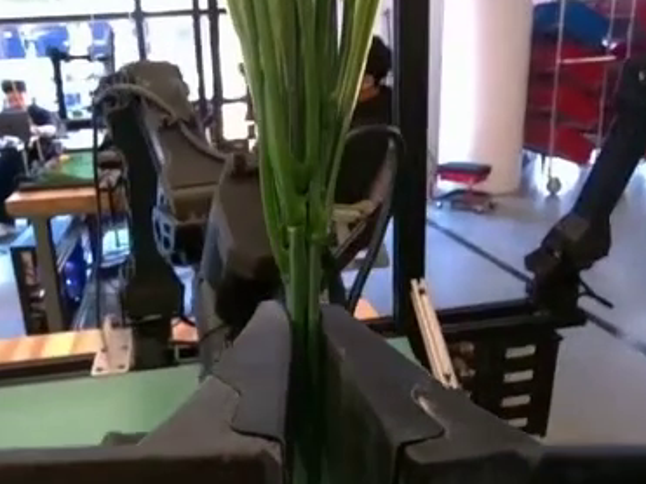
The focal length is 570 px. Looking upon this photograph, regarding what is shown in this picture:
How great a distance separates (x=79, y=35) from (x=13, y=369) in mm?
3797

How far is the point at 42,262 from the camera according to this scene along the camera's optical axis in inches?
77.34

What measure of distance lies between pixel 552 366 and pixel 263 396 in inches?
35.71

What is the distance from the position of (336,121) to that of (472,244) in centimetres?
367.4

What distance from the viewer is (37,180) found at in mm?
1988

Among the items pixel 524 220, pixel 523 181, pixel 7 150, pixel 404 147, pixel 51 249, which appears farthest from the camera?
pixel 523 181

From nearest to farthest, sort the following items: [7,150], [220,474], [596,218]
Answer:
1. [220,474]
2. [596,218]
3. [7,150]

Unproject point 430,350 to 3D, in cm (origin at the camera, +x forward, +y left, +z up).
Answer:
(76.9, -13.9, -14.3)

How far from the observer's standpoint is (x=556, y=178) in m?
4.66

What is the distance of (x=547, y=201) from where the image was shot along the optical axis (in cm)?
443.4

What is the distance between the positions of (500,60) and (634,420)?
9.625ft

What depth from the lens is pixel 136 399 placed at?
686 mm

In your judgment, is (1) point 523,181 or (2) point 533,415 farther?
(1) point 523,181

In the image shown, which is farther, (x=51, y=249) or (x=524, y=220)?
(x=524, y=220)

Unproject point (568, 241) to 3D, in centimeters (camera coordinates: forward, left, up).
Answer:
(84.1, -34.2, 0.2)

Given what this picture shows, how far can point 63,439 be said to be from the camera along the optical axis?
2.011 ft

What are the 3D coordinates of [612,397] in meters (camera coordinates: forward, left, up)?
(2.127, -1.010, -0.550)

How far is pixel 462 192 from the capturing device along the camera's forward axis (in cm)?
458.1

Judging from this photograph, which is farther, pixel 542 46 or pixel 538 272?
pixel 542 46

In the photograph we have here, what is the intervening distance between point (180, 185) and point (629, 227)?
3984mm

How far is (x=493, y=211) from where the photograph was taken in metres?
4.25

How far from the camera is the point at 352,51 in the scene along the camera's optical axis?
95 millimetres

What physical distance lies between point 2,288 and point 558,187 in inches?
158.59
